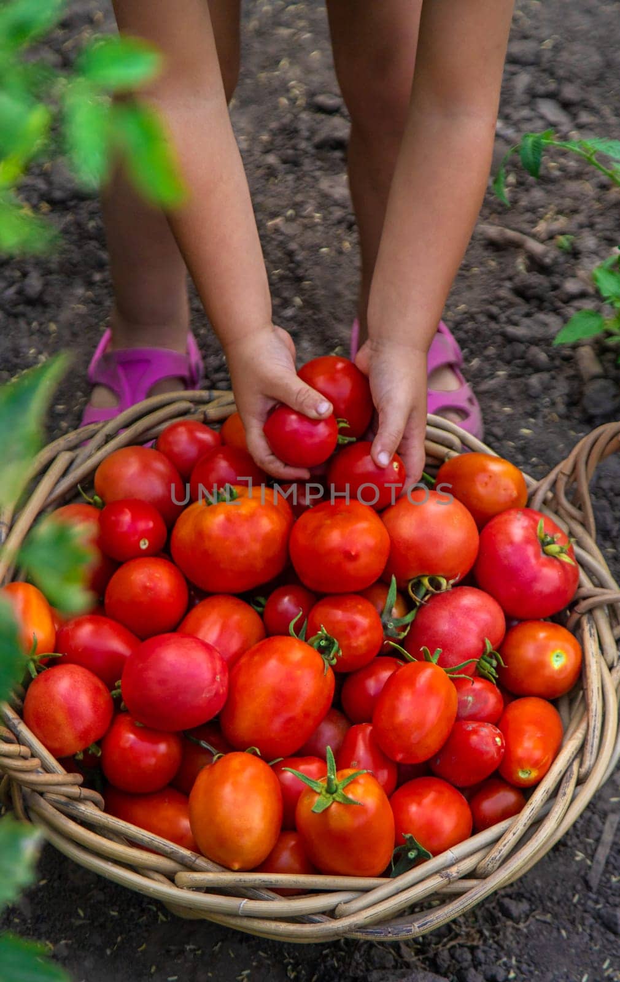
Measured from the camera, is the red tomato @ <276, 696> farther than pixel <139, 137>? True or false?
true
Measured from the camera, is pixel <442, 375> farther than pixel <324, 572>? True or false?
true
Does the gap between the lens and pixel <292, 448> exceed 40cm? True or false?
true
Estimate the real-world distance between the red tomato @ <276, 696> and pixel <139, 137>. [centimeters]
38.7cm
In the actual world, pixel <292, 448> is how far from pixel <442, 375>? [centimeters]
28.5cm
